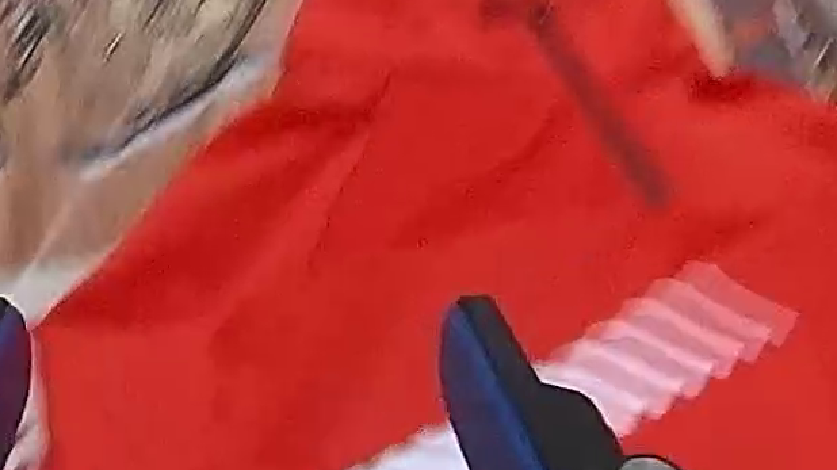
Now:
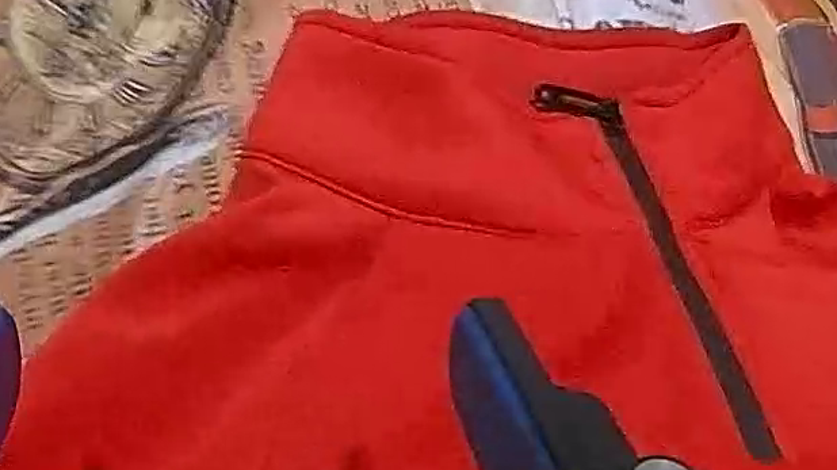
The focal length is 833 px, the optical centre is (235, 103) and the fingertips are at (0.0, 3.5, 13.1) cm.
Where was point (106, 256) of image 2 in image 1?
[192, 149]
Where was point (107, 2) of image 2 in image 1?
out of view
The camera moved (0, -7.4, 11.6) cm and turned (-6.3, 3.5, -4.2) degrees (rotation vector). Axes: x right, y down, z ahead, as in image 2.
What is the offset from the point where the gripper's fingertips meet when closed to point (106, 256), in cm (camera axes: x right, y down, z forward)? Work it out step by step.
In image 1: (192, 149)
Lens distortion: small
With the camera's turn undone = (192, 149) rotated by (6.3, -3.5, 4.2) degrees = (141, 52)
Shift in y = 52 - 256 = -204 px
Pixels from centre = 52 - 103 = -51 px
Depth = (focal length × move down - pixels from centre × move ahead) / shift = (833 × (-7.4) - (-51) × 11.6) / (-204) = (-6164.2 - (-591.6)) / (-204) = -5572.6 / (-204) = 27.3 cm
Right of the camera = (x - centre x) × depth / focal length = (106 - 235) × 27.3 / 833 = -4.2 cm
Down from the camera = (y - centre y) × depth / focal length = (256 - 103) × 27.3 / 833 = 5.0 cm
From the fingertips = (right, down, depth) - fingertips = (-4.2, 5.0, 27.3) - (0.0, 3.5, 13.1) = (-4.2, 1.5, 14.2) cm
Would closing now pinch that exact spot? no
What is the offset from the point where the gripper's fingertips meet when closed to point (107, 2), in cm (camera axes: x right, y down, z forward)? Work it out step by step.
In image 1: out of view, so can't triangulate
Estimated depth ≈ 32.2 cm
Right of the camera = (x - centre x) × depth / focal length = (107 - 235) × 32.2 / 833 = -4.9 cm
Down from the camera = (y - centre y) × depth / focal length = (2 - 103) × 32.2 / 833 = -3.9 cm
From the fingertips = (right, down, depth) - fingertips = (-4.9, -3.9, 32.2) - (0.0, 3.5, 13.1) = (-4.9, -7.4, 19.1) cm
Would closing now pinch that exact spot? no
